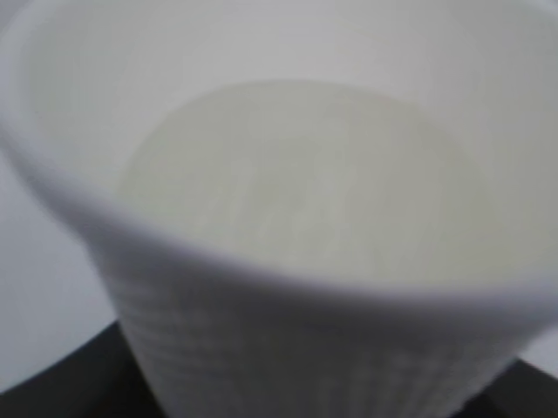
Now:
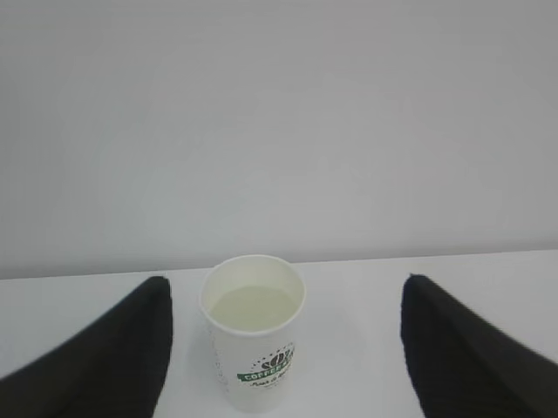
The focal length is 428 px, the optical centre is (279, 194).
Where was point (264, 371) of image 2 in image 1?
out of view
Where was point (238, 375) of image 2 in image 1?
out of view
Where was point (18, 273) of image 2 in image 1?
out of view
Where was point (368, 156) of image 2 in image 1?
out of view
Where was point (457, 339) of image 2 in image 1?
on the gripper
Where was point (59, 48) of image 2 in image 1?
out of view
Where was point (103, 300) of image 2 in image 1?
out of view
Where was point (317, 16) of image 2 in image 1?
out of view
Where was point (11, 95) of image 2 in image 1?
out of view
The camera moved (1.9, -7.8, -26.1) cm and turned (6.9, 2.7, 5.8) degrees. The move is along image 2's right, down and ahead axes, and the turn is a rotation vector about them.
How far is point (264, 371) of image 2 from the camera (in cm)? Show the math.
In image 1: out of view, so can't triangulate
Depth by eye ≈ 33.5 cm
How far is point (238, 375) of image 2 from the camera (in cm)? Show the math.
In image 1: out of view, so can't triangulate
Depth by eye ≈ 33.7 cm
